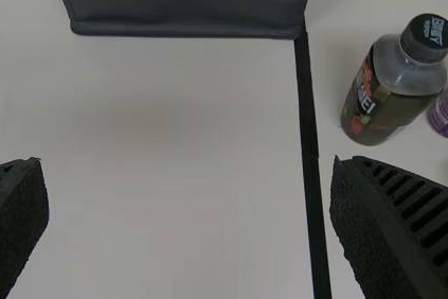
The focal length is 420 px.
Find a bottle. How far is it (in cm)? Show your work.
Pixel: (400, 78)
Opposite edges: (369, 50), (426, 107)
Apparent span = √((426 − 369)² + (107 − 50)²) = 81 px
Actual span ≈ 7.6 cm
Distance from the camera = focal length × actual span ÷ apparent span = 420 × 7.6 ÷ 81 = 39.4 cm
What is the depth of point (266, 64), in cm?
52.9
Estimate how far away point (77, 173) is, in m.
0.463
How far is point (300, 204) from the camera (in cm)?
45.2
